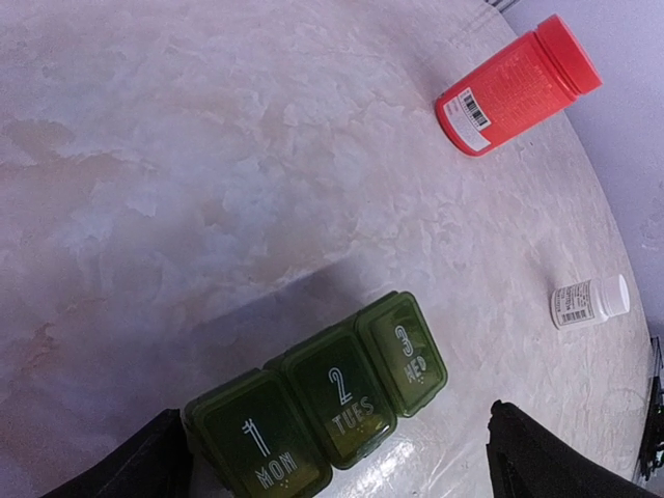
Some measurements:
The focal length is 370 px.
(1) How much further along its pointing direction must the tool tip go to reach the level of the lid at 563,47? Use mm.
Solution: 122 mm
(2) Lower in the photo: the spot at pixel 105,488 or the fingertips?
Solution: the spot at pixel 105,488
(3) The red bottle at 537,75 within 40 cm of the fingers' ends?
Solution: yep
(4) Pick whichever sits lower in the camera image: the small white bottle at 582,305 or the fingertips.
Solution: the fingertips
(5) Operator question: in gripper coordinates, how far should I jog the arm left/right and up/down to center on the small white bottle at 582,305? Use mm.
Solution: right: 179 mm, down: 46 mm
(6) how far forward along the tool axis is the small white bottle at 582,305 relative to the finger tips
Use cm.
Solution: 11.7 cm
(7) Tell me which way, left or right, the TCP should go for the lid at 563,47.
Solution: right
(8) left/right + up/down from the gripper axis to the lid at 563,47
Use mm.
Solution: right: 126 mm, up: 120 mm
